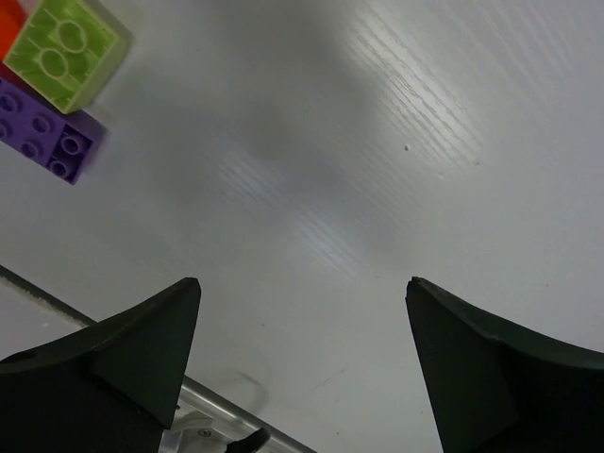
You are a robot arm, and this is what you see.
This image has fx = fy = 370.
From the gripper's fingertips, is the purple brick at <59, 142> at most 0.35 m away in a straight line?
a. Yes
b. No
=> a
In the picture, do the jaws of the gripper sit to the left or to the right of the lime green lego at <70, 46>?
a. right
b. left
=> a
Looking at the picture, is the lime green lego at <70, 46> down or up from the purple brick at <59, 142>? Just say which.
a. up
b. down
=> a
